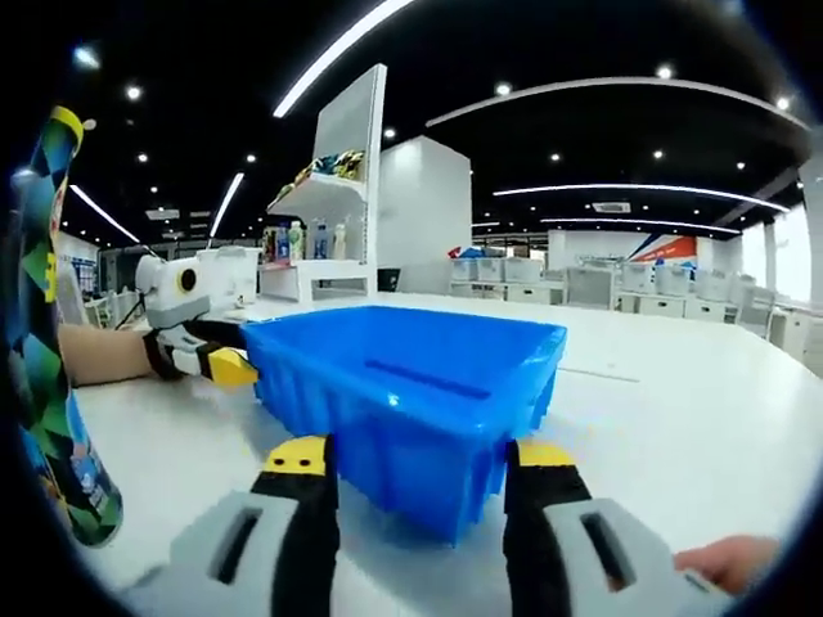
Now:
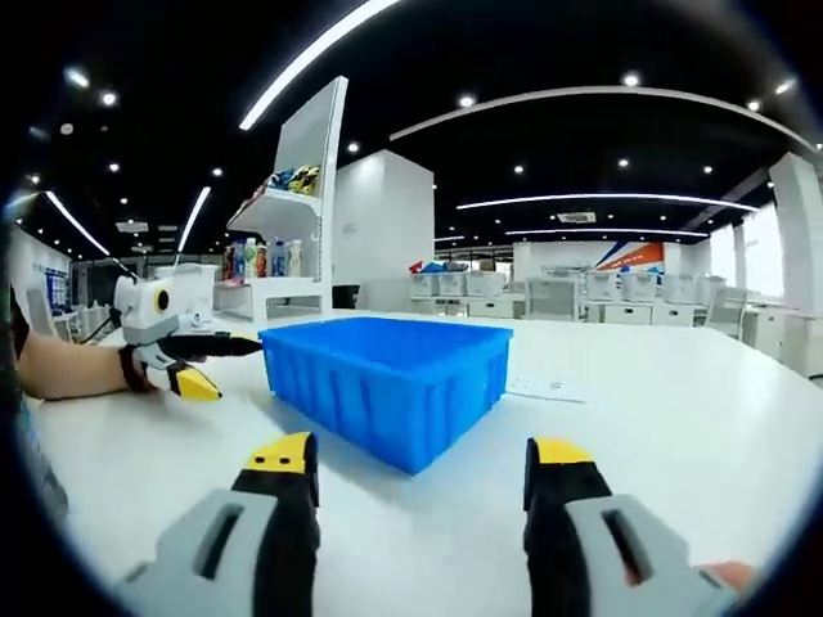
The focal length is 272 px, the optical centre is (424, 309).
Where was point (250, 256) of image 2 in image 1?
[294, 239]
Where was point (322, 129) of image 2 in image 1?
[363, 115]
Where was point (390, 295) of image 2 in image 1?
[429, 278]
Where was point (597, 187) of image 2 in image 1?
[631, 177]
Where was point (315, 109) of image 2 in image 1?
[354, 96]
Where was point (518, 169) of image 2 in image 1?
[554, 157]
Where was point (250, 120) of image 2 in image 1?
[283, 108]
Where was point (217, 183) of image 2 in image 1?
[251, 170]
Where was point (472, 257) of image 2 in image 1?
[507, 243]
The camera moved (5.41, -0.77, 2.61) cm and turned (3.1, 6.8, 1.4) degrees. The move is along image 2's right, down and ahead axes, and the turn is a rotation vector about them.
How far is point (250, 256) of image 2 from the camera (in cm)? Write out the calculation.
Same point in image 1: (294, 239)
Lens distortion: too large to triangulate
Depth ≈ 95.8 cm
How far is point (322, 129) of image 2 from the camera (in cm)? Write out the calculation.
Same point in image 1: (363, 115)
Lens distortion: too large to triangulate
Depth ≈ 113.3 cm
